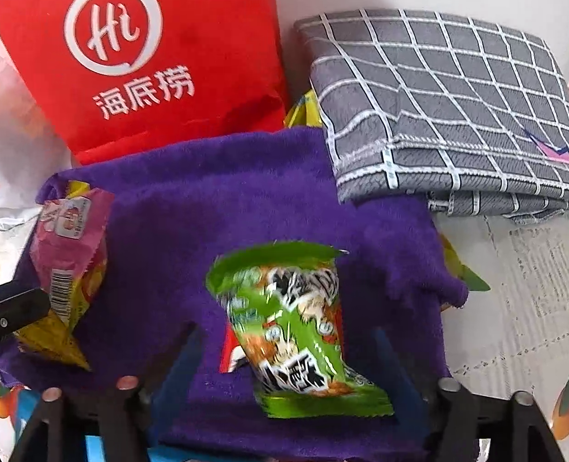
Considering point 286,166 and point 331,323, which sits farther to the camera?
point 286,166

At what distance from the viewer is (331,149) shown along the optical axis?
0.585 ft

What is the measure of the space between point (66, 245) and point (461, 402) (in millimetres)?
215

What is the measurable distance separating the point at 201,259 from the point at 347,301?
0.333 feet

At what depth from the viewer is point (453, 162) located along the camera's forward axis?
0.148 meters

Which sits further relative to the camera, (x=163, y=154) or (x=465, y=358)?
(x=163, y=154)

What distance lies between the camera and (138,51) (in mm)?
154

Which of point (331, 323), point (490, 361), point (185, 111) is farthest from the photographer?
point (185, 111)

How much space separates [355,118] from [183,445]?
20.9cm

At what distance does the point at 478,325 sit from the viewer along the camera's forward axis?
0.142 m

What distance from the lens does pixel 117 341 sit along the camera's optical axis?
160 millimetres

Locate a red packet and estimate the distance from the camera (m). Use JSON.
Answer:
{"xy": [232, 354], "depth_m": 0.141}

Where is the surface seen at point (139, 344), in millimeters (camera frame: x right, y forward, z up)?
(-97, 158, -73)

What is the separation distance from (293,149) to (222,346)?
0.491 ft

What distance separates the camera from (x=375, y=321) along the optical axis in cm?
14.5

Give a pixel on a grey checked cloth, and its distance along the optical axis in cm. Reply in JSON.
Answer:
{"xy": [443, 102], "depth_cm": 18.0}

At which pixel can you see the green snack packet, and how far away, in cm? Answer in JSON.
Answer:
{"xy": [297, 331], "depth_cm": 9.3}

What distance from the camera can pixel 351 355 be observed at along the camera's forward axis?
0.138m

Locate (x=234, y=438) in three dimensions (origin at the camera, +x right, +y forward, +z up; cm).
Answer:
(-2.3, 9.9, -9.2)

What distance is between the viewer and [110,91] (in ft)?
0.586
